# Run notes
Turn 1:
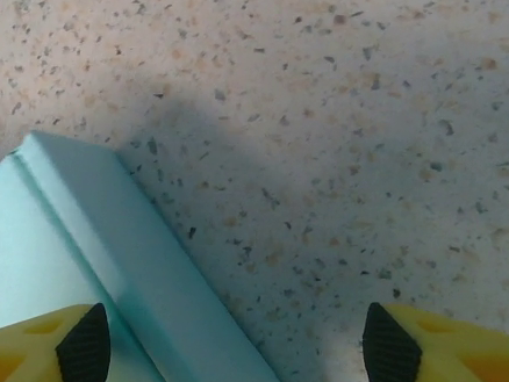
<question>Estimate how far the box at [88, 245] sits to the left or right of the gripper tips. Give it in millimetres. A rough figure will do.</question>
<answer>33 mm left.</answer>
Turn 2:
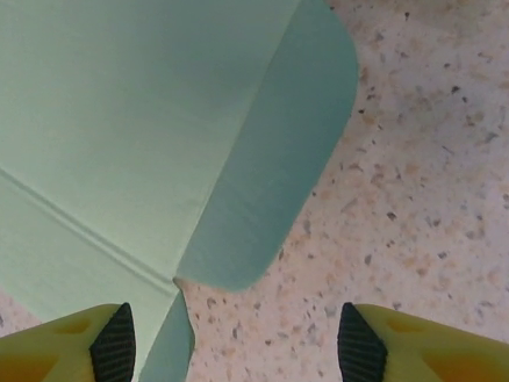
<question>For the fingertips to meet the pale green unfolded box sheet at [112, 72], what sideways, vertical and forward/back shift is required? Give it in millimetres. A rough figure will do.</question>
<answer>42 mm left, then 30 mm up, then 83 mm forward.</answer>
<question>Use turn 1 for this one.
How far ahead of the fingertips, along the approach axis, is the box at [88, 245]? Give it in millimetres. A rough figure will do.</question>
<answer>14 mm.</answer>
